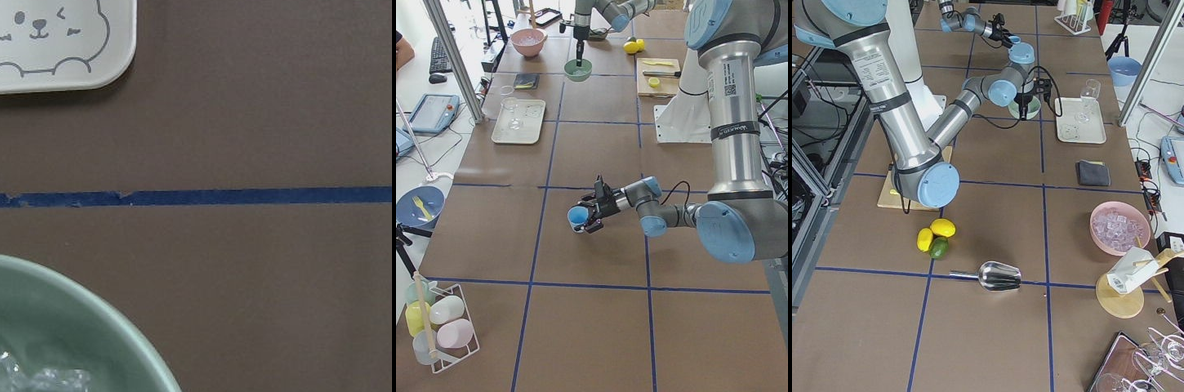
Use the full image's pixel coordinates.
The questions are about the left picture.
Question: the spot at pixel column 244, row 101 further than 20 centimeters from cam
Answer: Yes

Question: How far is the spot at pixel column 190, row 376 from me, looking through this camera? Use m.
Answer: 0.331

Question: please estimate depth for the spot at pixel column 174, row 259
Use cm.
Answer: 33.9

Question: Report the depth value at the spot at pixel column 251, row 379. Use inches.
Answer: 12.9

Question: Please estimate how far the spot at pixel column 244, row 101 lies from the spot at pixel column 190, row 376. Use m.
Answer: 0.181

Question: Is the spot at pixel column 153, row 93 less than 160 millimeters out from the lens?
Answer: No

